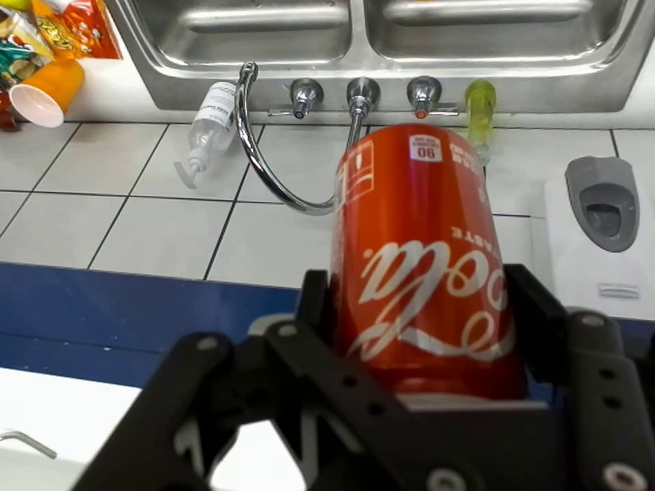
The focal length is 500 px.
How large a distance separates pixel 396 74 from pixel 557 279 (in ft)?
1.409

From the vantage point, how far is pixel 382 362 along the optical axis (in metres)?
0.126

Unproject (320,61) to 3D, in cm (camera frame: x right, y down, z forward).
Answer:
(-1.2, -31.1, 83.6)

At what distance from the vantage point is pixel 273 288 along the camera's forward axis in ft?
1.004

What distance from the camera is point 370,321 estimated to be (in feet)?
0.438

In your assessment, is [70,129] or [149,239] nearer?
[149,239]

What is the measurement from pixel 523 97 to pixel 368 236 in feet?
2.526

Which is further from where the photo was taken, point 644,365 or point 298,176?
point 298,176

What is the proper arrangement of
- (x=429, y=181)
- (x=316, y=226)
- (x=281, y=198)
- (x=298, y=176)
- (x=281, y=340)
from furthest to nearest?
(x=298, y=176)
(x=316, y=226)
(x=281, y=198)
(x=429, y=181)
(x=281, y=340)

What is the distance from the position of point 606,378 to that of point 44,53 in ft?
3.188

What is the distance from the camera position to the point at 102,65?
2.989ft

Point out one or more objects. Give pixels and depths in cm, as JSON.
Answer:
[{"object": "red can", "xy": [419, 205], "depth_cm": 14.8}]

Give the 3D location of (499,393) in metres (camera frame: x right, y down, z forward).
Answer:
(0.042, 0.037, 0.124)

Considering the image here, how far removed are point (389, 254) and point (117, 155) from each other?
93.5cm

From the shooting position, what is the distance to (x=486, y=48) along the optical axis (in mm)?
799

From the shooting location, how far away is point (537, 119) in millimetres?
845

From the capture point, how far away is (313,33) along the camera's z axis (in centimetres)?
87.9

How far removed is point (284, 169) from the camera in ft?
2.870
